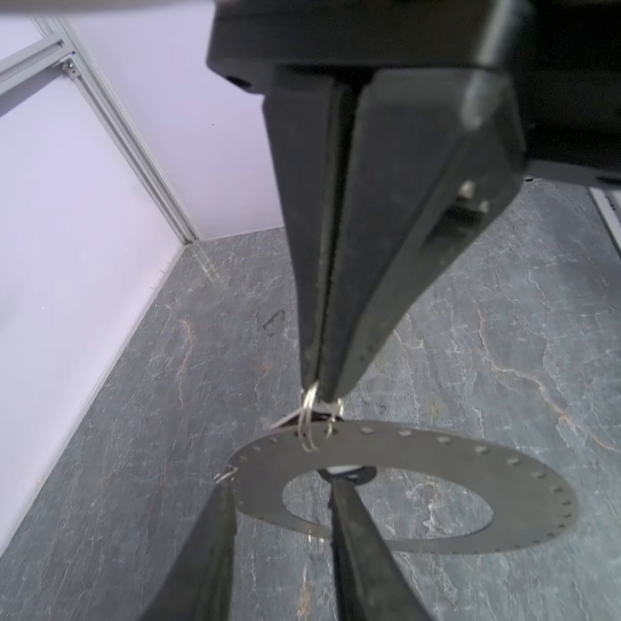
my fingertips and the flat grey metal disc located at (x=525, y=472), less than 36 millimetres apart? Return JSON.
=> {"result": false}
